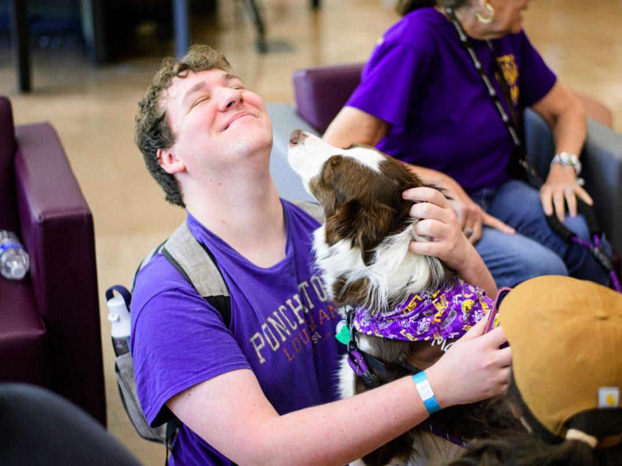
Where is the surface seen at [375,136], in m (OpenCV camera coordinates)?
(0.19, -0.29, 2.15)

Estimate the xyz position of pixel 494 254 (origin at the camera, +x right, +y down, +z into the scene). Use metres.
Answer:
(0.53, 0.06, 2.10)

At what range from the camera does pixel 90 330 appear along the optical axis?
2.06 meters

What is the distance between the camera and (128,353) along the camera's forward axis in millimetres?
1571

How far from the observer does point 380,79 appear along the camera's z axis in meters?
2.12

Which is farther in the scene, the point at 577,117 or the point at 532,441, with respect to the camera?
the point at 577,117

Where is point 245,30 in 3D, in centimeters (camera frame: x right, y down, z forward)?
(-64, -200, 723)

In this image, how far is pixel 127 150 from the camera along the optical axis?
4.52 m

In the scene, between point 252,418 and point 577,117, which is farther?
point 577,117

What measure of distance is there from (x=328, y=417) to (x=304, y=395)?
27 centimetres

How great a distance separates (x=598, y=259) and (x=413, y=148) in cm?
64

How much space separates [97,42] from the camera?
5961 millimetres

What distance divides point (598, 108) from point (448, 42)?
140cm

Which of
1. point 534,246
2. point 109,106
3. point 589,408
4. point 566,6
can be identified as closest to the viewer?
point 589,408

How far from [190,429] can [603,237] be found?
4.79 feet

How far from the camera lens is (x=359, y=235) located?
1.39 m

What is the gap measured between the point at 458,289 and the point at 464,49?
104 cm

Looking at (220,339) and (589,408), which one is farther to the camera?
(220,339)

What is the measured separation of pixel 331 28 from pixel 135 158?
3.58 metres

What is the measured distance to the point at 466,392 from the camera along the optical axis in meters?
1.14

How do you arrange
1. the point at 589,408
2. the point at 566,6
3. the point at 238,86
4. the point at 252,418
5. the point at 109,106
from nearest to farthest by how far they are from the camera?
the point at 589,408 → the point at 252,418 → the point at 238,86 → the point at 109,106 → the point at 566,6

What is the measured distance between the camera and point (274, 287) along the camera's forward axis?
1.48 metres

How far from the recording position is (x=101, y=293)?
9.98 feet
